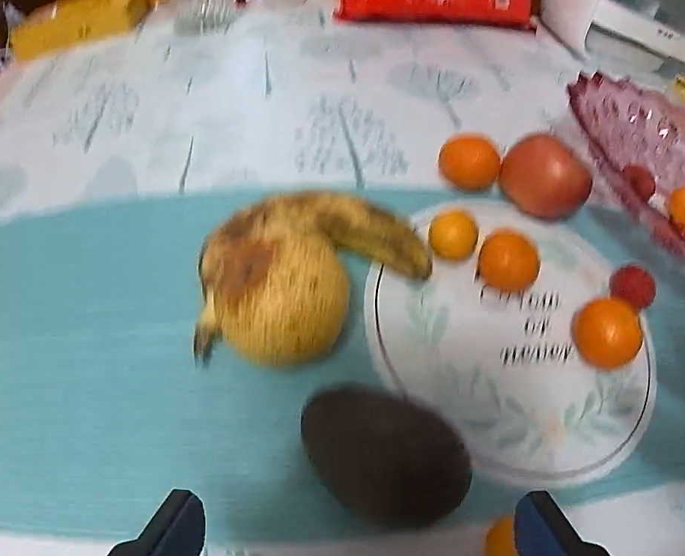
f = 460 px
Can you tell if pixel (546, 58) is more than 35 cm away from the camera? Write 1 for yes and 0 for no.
1
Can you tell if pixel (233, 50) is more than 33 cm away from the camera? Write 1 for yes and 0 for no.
1
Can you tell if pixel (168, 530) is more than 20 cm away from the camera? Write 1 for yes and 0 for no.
0
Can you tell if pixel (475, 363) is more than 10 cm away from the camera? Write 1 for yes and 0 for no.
1
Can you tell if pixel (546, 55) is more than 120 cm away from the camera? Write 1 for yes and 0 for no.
0
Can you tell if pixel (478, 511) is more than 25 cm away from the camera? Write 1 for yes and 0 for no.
0
